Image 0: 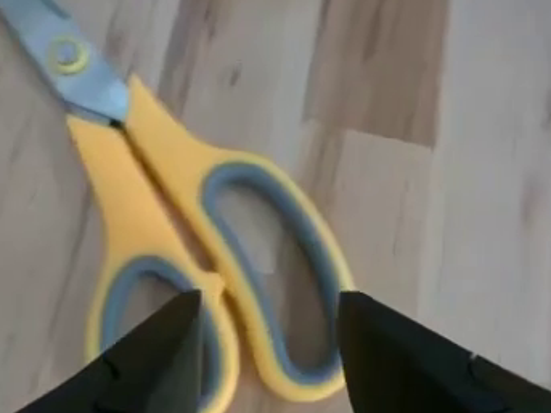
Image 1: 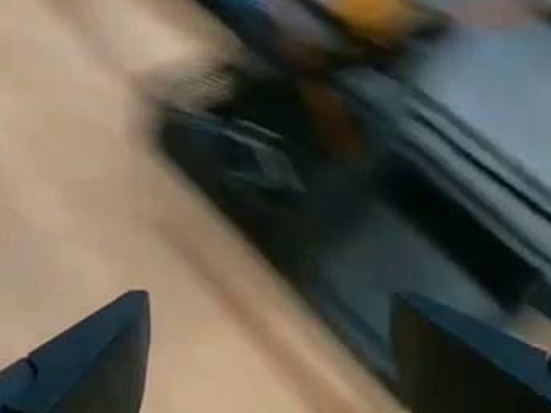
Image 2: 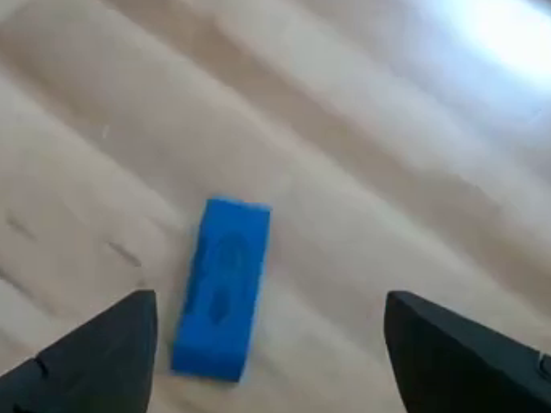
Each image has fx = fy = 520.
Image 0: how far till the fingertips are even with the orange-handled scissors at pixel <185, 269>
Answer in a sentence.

The orange-handled scissors at pixel <185, 269> lies ahead of the gripper tips, along the gripper axis, by 27 mm.

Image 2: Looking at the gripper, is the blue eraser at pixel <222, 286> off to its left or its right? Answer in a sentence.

To line up with the blue eraser at pixel <222, 286>, the gripper must shift left.

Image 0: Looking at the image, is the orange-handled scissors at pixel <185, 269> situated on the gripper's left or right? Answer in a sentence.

To reach the orange-handled scissors at pixel <185, 269>, the hand has to go left.

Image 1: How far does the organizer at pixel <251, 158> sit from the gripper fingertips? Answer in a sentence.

The separation between the fingertips and the organizer at pixel <251, 158> measures 194 mm.

